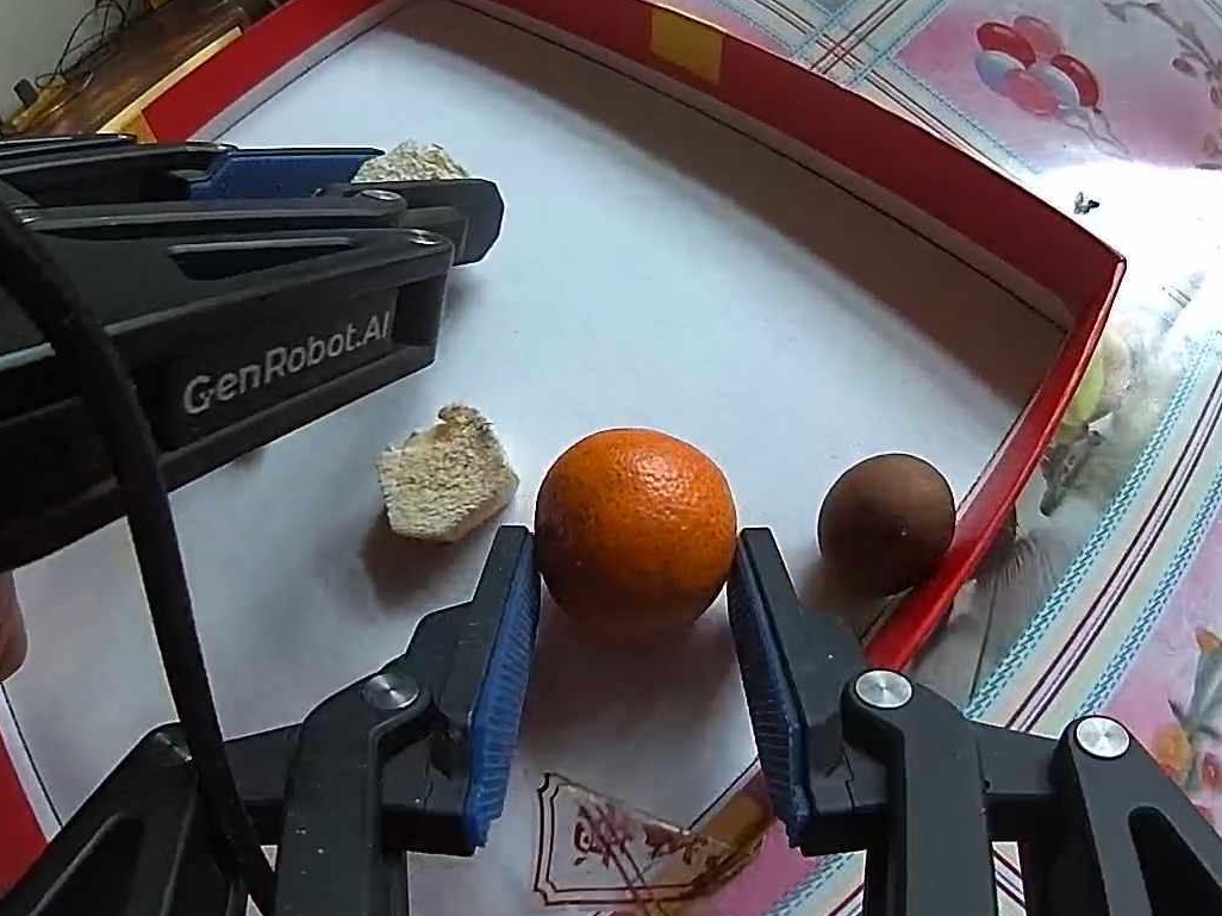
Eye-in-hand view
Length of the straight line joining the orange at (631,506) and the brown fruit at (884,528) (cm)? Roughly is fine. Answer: 4 centimetres
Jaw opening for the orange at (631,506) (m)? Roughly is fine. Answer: 0.03 metres
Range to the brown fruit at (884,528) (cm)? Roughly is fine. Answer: 11 centimetres
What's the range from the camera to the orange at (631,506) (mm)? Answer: 107 millimetres
